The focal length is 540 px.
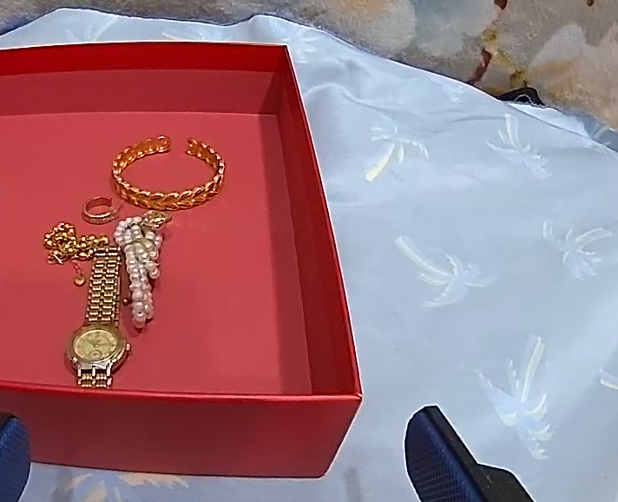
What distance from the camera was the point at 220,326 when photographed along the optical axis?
0.207 metres

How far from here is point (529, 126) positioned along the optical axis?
33.9cm

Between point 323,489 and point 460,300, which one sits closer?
point 323,489

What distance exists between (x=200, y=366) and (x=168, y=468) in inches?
1.83

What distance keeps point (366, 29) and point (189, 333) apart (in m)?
0.283

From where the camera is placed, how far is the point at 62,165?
0.273 metres

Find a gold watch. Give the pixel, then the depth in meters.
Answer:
[100, 320], 0.195 meters

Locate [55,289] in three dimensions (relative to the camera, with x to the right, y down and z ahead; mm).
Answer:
(-106, 16, 206)

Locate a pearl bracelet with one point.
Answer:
[143, 263]

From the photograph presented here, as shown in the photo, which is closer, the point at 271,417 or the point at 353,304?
the point at 271,417

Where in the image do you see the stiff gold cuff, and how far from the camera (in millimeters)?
(169, 174), 275 millimeters

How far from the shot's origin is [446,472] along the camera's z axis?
0.307ft

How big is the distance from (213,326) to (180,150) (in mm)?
128

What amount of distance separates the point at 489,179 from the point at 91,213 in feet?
0.716

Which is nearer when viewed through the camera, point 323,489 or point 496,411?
point 323,489

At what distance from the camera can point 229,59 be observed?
30.8 cm

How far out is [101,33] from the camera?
35.7 cm

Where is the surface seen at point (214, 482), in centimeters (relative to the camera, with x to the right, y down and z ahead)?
(-2.8, 7.3, 15.6)

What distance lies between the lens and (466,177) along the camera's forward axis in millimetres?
299

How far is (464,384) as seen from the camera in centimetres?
20.3
